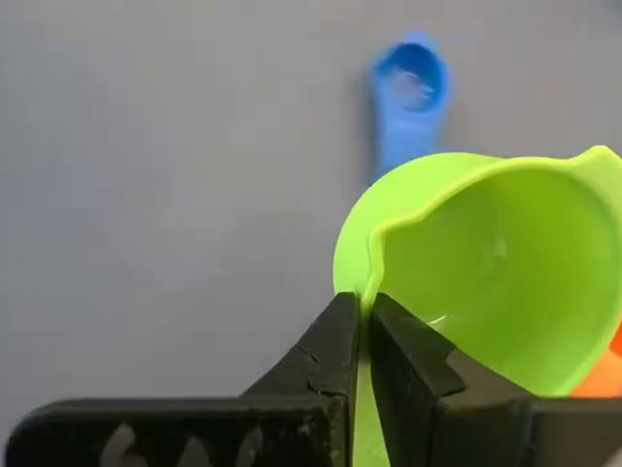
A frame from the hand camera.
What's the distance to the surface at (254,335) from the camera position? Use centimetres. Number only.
29.3
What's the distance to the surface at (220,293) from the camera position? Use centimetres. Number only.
28.9
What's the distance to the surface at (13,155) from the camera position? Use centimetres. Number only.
26.6
